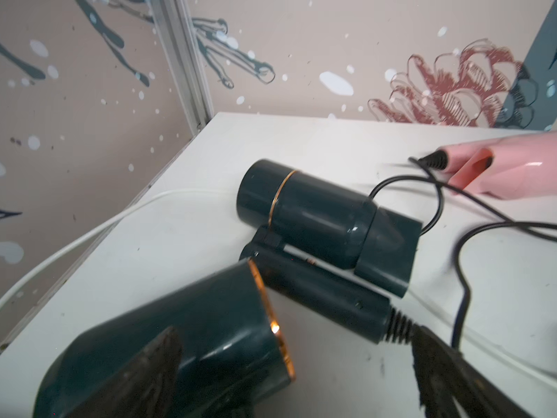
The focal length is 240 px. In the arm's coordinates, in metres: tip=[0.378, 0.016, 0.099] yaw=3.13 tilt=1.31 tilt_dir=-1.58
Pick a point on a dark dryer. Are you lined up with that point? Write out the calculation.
Dark dryer: at (219, 314)
Where the gripper would land, going straight down: (297, 393)
Gap right in the picture ≈ -0.039 m
Gap up in the picture ≈ 0.018 m
Picture right, in the arm's axes = (cos(yaw), sin(yaw)) = (cos(3.13), sin(3.13)) = (-1.000, 0.012)
Picture up, in the arm's axes = (-sin(yaw), cos(yaw)) = (-0.012, -1.000)
Move = gap right × picture right + gap up × picture up = -0.039 × (-1.000, 0.012) + 0.018 × (-0.012, -1.000) = (0.039, -0.018) m
Target = tip + move = (0.378, 0.016) + (0.039, -0.018) = (0.417, -0.002) m
Length of the move = √(0.039² + (-0.018)²) = 0.043 m
Lined up (within 0.02 m)? 0.043 ≥ 0.02, so no
